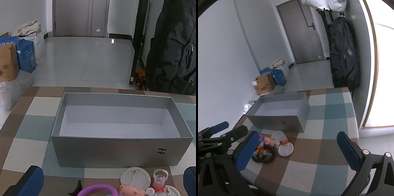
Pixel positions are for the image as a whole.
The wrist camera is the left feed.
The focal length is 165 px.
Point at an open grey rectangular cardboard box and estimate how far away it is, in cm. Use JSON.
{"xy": [122, 150], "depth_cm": 20.4}
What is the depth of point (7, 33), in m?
1.097
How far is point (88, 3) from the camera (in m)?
1.904
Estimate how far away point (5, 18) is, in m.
1.022
